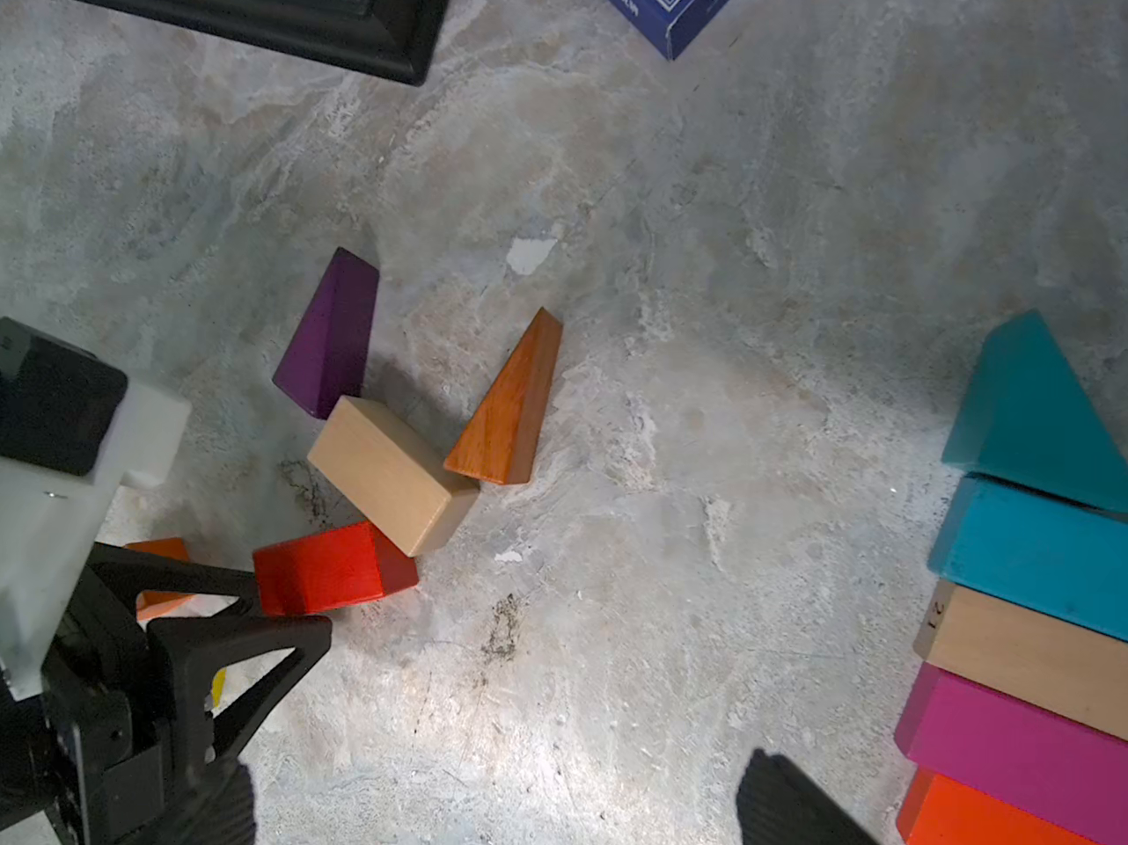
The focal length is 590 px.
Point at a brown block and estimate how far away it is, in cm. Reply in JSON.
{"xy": [1109, 684], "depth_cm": 16.5}
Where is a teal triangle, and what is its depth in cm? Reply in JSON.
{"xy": [1028, 434], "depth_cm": 16.5}
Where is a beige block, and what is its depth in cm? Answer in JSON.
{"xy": [377, 461], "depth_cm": 22.5}
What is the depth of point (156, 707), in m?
0.20
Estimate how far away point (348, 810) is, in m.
0.26
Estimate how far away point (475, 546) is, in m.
0.24
